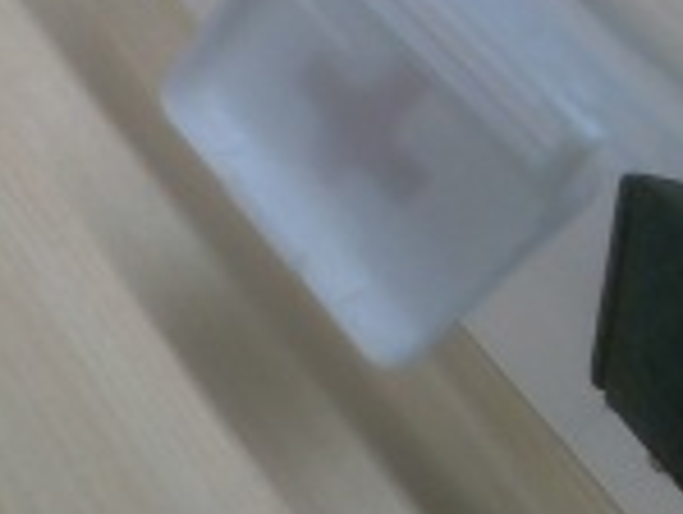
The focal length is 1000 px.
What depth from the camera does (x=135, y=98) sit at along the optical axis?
243 millimetres

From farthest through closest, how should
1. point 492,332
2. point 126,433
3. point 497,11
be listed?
point 492,332 > point 126,433 > point 497,11

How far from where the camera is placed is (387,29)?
6.35 inches

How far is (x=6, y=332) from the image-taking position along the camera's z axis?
217mm

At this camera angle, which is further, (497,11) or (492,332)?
(492,332)

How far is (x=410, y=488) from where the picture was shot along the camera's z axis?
0.725 feet

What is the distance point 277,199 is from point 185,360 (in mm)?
59

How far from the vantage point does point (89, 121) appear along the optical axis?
0.783 feet

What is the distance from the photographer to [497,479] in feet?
0.738

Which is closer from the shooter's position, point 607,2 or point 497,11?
point 497,11

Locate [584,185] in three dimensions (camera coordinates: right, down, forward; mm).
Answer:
(33, -10, 149)

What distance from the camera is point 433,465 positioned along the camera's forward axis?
0.734ft

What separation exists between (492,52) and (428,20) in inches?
0.50

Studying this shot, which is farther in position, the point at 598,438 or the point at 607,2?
the point at 607,2

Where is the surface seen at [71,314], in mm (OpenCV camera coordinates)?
(-61, 13, 221)

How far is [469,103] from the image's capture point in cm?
15.5

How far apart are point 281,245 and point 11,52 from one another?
110 mm

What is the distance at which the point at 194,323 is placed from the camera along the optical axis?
226 mm

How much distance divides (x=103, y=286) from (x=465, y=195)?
3.84 inches

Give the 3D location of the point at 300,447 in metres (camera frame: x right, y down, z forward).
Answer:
(-0.010, 0.040, 0.220)

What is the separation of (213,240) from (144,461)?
0.053m

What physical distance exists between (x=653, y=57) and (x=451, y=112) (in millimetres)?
132

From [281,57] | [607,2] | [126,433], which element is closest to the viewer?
[281,57]
